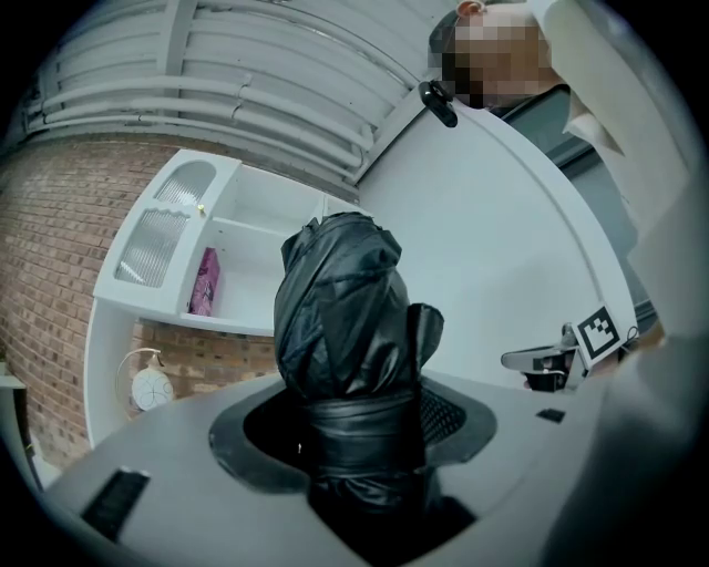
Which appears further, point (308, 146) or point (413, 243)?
point (308, 146)

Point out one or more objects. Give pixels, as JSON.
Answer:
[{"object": "umbrella", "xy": [338, 310]}]

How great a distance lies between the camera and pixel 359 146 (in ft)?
3.384

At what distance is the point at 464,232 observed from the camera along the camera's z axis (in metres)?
0.632

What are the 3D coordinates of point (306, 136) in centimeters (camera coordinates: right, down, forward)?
(-34.6, -104.6, 92.2)

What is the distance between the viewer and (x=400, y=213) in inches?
39.18

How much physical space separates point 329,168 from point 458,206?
1146 mm

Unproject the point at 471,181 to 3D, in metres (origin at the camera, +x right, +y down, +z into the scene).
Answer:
(0.537, -0.486, 0.613)

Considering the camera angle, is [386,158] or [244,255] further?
[386,158]

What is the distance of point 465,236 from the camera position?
0.627 m

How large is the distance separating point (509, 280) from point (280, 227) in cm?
106.0

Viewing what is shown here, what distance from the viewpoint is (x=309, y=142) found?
95.6cm

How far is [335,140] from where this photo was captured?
1038mm

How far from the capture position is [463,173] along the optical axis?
64.5 centimetres

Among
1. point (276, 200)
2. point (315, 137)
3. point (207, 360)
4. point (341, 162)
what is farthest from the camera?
point (341, 162)

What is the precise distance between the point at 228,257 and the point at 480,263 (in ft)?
3.429

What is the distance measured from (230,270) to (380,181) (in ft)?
4.122

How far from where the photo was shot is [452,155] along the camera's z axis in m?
0.700
